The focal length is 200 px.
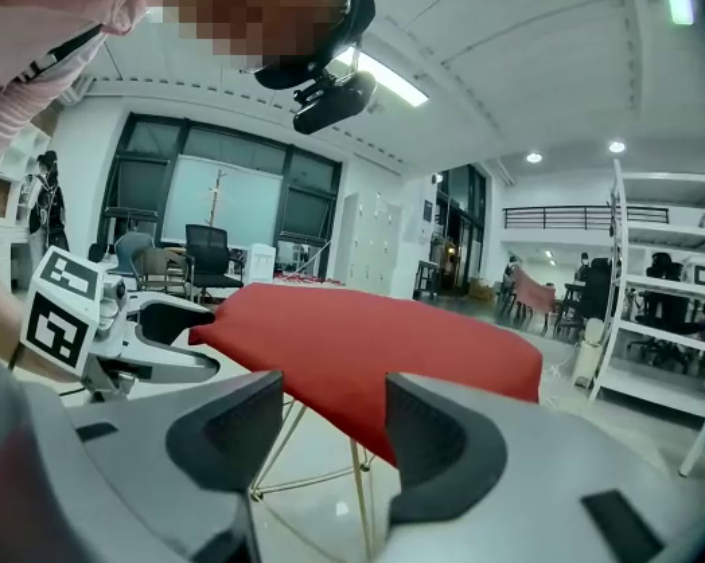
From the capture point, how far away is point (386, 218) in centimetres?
322.7

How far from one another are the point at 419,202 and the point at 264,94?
3.589 m

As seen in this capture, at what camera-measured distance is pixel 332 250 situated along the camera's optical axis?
3.449 m

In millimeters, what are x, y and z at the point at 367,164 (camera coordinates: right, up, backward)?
(319, 2141, -3399)

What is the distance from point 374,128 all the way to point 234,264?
301.4cm

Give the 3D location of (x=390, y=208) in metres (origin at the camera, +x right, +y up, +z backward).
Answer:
(0.652, 1.198, -3.243)

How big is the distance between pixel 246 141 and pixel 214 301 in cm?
260.0

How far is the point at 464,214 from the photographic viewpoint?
498.7cm

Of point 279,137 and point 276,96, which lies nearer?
point 276,96

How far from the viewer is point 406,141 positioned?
2.957 metres

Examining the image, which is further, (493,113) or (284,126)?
(284,126)

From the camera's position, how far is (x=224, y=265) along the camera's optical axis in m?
2.124

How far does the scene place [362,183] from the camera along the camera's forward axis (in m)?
3.422

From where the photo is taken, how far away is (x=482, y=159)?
256.2cm

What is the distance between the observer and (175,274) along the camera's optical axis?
5.792 ft

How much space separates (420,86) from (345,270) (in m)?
2.668

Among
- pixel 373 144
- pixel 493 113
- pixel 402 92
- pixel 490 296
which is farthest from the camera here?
pixel 490 296

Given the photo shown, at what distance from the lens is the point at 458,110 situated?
2016mm

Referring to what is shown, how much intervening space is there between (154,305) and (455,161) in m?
3.891

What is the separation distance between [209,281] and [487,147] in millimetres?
3989

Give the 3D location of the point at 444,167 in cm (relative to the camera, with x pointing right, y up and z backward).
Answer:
(161.8, 192.3, -306.6)

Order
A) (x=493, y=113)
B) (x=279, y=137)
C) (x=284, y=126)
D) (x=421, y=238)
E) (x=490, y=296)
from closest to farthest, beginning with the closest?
(x=493, y=113), (x=284, y=126), (x=279, y=137), (x=421, y=238), (x=490, y=296)

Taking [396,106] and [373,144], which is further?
[373,144]
